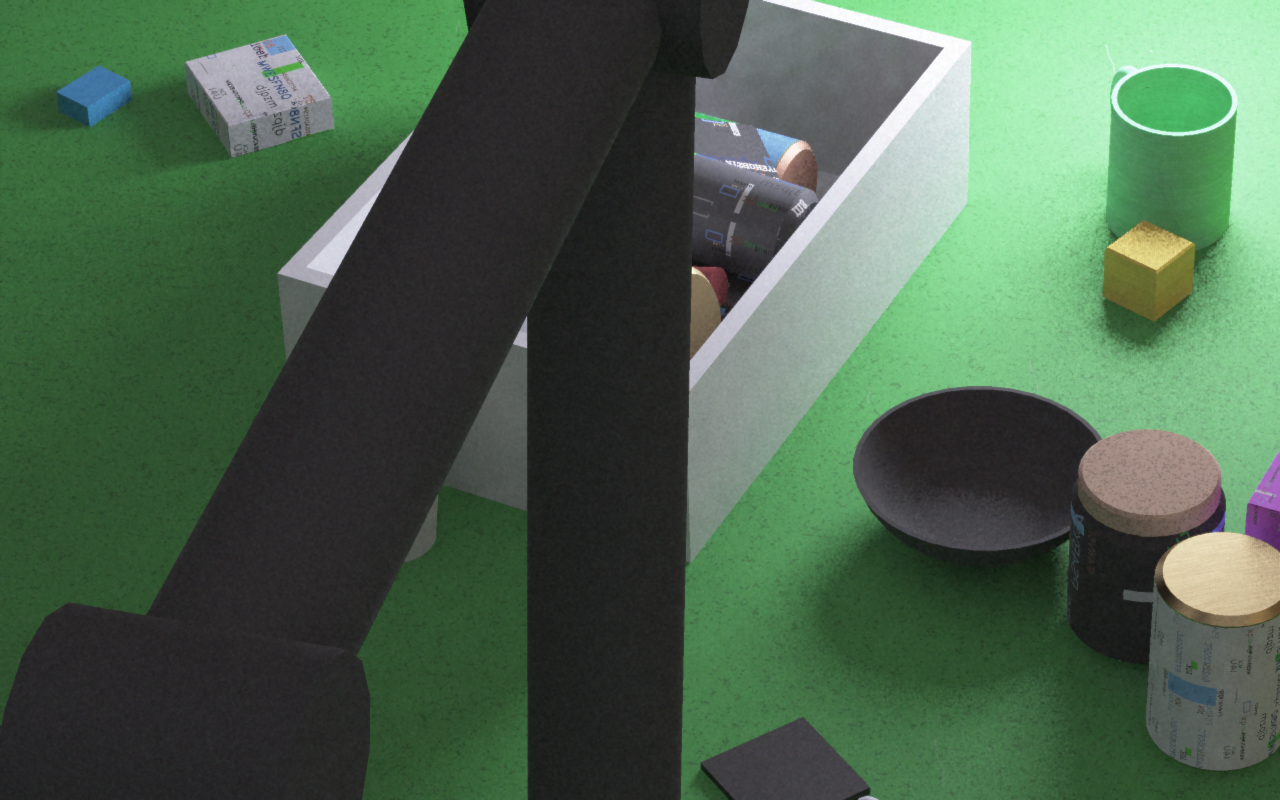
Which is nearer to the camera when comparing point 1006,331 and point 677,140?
point 677,140

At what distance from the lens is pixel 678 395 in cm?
180.1

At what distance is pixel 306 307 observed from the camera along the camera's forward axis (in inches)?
96.08

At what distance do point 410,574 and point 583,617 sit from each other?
582 millimetres

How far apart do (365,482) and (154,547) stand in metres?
0.989

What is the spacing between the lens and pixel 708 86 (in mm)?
2702

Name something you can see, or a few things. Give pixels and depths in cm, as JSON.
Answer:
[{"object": "mug", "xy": [1171, 151], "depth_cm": 257.8}, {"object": "can", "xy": [1216, 652], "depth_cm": 221.1}]

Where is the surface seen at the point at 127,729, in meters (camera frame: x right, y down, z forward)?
(-0.164, 0.105, 1.370)

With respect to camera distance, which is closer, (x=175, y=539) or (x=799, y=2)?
(x=175, y=539)

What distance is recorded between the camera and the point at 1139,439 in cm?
231.8

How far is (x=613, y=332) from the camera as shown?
5.795 ft

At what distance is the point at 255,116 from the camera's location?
2.723 meters

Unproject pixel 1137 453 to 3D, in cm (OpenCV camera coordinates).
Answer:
(26.7, 2.9, 230.9)

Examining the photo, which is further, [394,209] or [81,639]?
[394,209]

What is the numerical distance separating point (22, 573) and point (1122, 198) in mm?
707

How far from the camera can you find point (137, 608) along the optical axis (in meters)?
2.395

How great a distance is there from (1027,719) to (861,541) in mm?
171

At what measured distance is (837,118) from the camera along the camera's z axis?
2.667 meters
